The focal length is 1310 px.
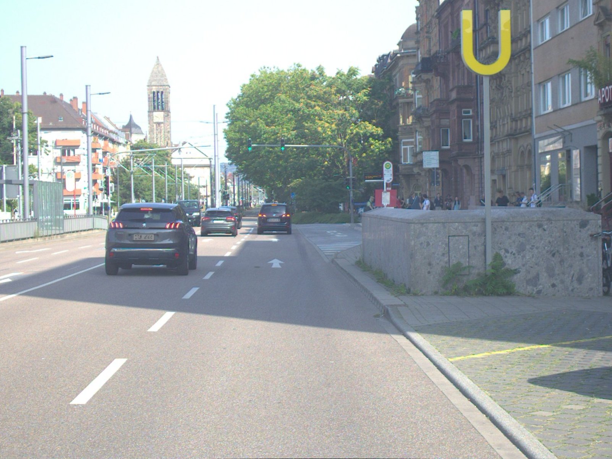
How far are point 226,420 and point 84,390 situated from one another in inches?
78.7

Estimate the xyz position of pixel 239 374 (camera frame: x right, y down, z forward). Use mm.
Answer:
(-599, 1299, 11851)

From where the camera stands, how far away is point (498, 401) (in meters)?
10.0

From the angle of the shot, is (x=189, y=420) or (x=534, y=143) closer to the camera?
(x=189, y=420)

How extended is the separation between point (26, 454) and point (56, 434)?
0.73m

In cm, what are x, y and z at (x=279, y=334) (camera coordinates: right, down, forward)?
(-32, 124, 1558)

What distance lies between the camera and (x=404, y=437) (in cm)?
860

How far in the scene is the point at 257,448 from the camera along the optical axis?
8176mm

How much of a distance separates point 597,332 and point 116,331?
573 cm

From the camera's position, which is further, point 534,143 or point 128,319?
point 534,143

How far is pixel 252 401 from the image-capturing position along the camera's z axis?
33.2 ft

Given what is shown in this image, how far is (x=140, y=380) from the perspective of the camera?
11.4 meters

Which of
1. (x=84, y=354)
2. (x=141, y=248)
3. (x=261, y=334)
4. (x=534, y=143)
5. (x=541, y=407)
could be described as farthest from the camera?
(x=534, y=143)

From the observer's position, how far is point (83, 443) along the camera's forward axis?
27.3 ft

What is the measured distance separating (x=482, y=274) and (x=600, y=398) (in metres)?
10.5

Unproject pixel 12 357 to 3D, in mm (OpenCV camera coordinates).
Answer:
(-2925, 1261, 13061)

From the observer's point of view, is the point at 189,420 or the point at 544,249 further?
the point at 544,249

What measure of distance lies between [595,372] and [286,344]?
3.88 meters

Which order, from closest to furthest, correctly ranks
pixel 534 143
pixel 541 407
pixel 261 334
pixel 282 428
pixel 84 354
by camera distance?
pixel 282 428, pixel 541 407, pixel 84 354, pixel 261 334, pixel 534 143

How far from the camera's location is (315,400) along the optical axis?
10.3 meters

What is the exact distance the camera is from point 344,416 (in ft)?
31.4

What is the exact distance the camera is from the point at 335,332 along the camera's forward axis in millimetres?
15886

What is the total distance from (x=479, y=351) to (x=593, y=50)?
1767 inches
